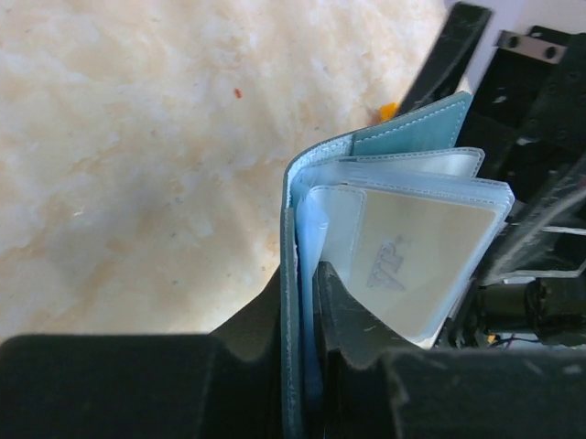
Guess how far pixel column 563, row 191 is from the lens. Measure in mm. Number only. 153
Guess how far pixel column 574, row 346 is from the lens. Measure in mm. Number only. 411
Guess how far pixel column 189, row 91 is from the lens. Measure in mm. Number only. 240
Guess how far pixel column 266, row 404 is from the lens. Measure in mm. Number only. 66
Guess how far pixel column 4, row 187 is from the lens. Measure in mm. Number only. 168
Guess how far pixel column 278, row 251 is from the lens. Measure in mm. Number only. 276
